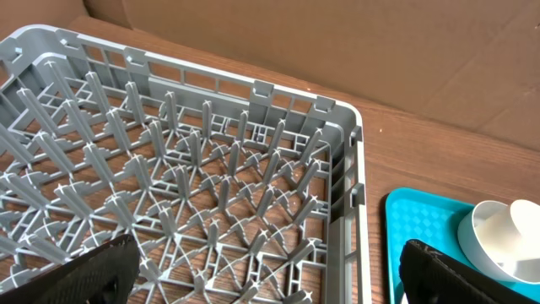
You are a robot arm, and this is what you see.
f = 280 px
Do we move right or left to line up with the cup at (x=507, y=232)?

right

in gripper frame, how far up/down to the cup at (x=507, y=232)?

down: 18.9 centimetres

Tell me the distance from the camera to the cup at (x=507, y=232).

37.1 centimetres

